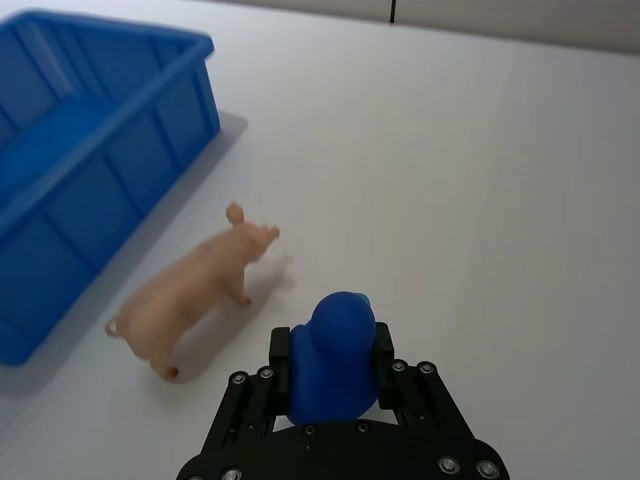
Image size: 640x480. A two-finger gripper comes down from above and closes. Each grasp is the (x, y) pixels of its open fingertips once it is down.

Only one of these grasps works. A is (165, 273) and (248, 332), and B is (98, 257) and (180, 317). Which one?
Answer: A

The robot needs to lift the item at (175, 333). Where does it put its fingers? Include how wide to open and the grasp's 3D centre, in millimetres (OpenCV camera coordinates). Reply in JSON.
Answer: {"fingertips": [[117, 306], [214, 377]], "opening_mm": 69, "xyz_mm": [-77, 49, 193]}

